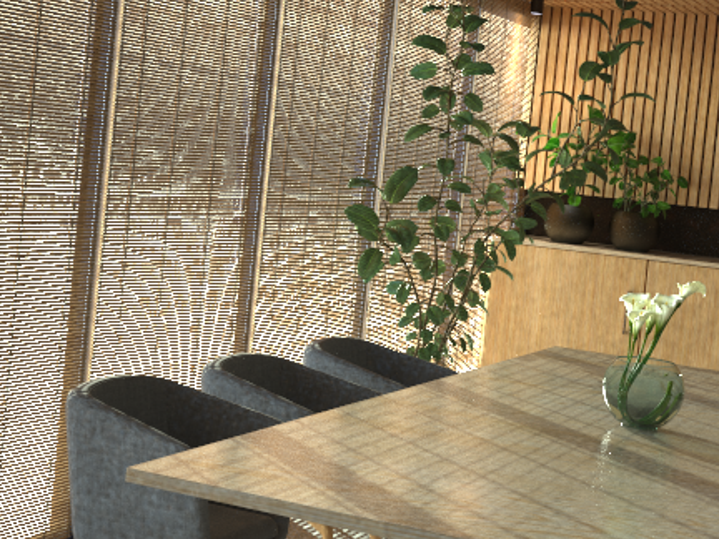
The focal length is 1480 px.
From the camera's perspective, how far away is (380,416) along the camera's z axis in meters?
5.04

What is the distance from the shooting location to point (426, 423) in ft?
16.4

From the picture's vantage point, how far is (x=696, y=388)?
6.49 metres

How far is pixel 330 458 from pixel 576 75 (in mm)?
7543

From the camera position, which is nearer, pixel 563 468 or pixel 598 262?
pixel 563 468

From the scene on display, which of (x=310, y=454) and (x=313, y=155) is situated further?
(x=313, y=155)

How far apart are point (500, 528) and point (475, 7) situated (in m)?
6.89

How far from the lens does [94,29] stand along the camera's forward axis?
609 centimetres

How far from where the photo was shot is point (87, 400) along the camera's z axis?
491 centimetres

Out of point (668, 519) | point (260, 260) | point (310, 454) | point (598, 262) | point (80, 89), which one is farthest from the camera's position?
point (598, 262)

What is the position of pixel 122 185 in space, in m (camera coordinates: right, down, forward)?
(-1.04, -0.37, 6.43)

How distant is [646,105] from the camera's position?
11.1 m

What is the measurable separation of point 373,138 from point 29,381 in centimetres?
353

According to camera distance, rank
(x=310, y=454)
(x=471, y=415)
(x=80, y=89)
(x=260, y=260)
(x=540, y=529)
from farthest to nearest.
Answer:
(x=260, y=260) → (x=80, y=89) → (x=471, y=415) → (x=310, y=454) → (x=540, y=529)

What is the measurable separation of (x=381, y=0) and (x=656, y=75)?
3.05 m

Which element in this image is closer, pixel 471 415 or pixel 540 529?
pixel 540 529

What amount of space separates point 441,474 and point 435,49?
14.8 feet

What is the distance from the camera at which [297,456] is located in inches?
168

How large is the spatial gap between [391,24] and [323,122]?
1025 mm

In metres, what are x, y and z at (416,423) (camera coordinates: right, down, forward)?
(0.19, 0.52, 4.99)

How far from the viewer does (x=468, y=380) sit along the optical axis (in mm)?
6069

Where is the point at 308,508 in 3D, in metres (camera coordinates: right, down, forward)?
(-0.13, 0.60, 3.71)

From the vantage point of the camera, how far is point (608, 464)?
4.61 metres
